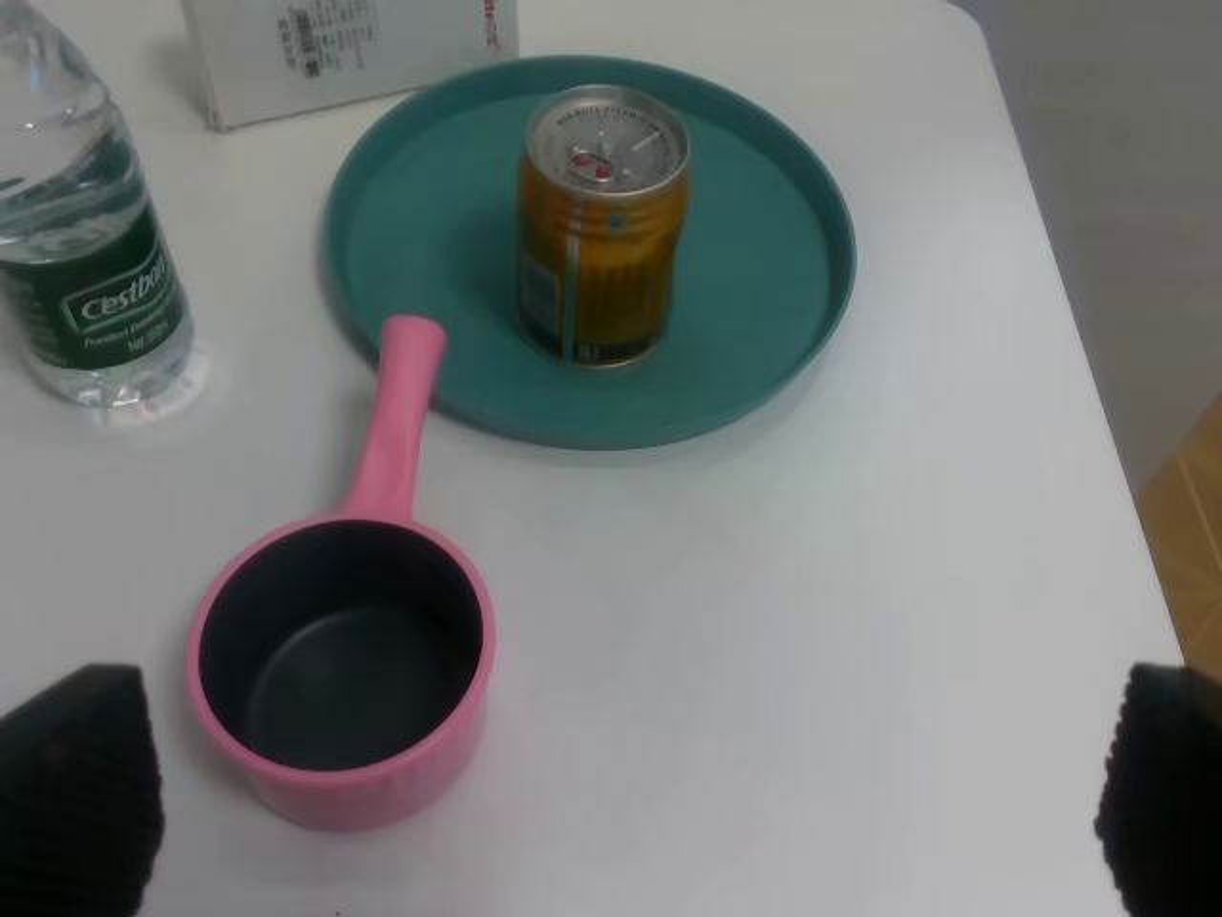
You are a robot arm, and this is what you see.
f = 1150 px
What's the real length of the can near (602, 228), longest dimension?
4 in

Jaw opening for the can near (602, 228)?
2 in

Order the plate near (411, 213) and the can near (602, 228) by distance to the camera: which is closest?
the can

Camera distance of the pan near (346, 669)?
15 in

